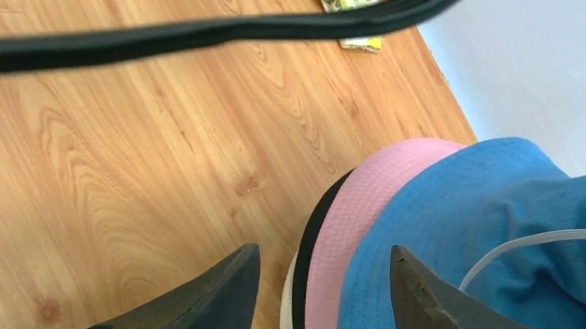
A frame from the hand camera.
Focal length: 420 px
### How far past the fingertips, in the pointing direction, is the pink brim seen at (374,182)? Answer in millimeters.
116 mm more.

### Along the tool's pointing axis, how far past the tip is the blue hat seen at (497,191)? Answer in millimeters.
It's 57 mm.

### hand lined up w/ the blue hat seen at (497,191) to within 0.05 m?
No.

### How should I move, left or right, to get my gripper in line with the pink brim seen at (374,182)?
The pink brim seen at (374,182)? right.

